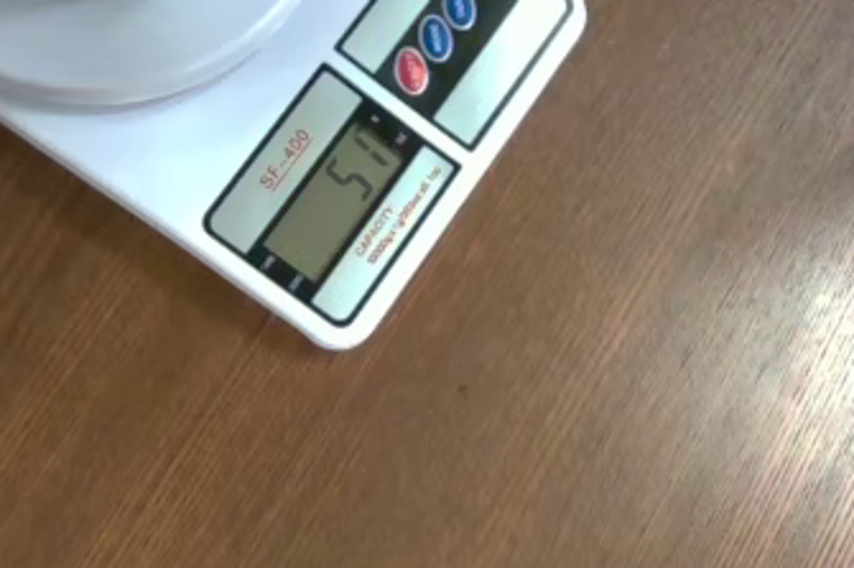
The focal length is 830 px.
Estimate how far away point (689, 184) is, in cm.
29.2
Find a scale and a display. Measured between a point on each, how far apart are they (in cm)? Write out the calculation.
Scale: pixel (284, 95), depth ≈ 26.3 cm
Display: pixel (353, 177), depth ≈ 26.4 cm
Offset in the image plane ≈ 3.4 cm
Depth offset = 26.4 - 26.3 = 0.1 cm
Distance = √(offset in the image plane² + depth offset²) = √(3.4² + 0.1²) = 3.4 cm
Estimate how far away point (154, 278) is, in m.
0.274
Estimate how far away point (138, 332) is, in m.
0.271
